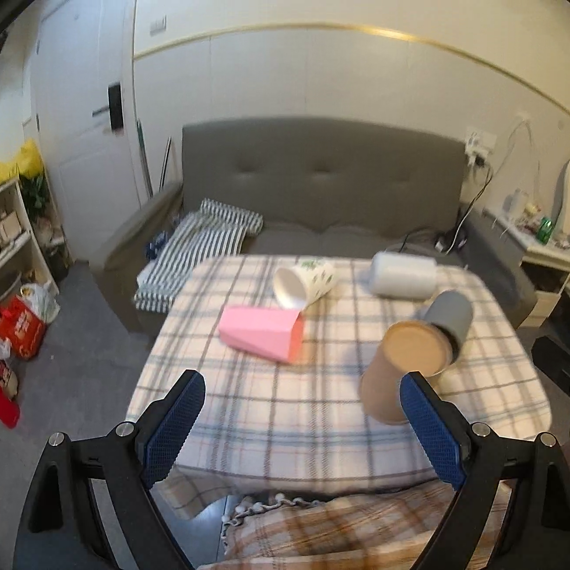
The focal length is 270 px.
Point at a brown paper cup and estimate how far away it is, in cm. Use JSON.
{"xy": [412, 345], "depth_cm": 25.5}
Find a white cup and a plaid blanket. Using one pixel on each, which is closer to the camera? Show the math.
White cup: at (301, 283), depth ≈ 36.9 cm
Plaid blanket: at (293, 428), depth ≈ 26.5 cm
Compare the depths: 26.5 < 36.9
Closer: plaid blanket
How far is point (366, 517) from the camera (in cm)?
17.2
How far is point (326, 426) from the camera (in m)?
0.268
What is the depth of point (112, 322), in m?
1.056
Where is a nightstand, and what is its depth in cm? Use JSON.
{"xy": [527, 254], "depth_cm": 78.5}
